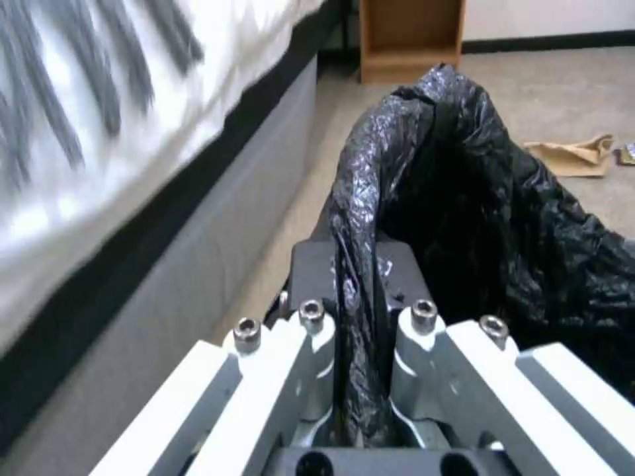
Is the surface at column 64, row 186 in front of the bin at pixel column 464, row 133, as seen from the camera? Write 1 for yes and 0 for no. 0
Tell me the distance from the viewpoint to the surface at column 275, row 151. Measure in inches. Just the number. 29.6
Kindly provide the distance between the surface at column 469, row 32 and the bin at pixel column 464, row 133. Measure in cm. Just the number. 163.7
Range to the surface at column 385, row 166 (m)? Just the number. 0.144
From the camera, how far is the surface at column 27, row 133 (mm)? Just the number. 246
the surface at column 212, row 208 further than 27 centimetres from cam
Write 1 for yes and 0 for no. 1
